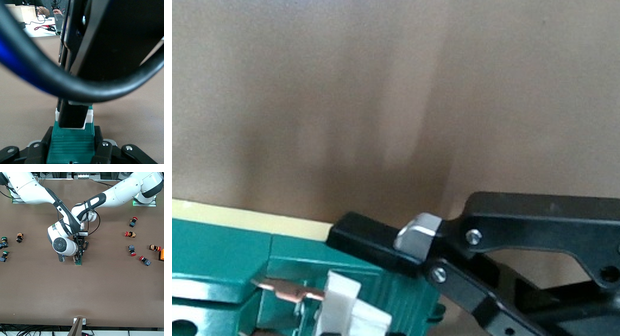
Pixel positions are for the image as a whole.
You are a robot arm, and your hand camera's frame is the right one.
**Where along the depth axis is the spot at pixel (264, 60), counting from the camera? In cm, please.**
~16.2 centimeters

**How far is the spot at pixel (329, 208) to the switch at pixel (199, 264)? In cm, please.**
~5.7 centimeters

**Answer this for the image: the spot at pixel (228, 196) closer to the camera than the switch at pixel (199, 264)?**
nope

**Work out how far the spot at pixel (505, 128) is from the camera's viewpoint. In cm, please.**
~18.7 centimeters

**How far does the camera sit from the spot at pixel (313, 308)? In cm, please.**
~16.1 centimeters

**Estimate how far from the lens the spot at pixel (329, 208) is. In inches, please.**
~7.2 inches

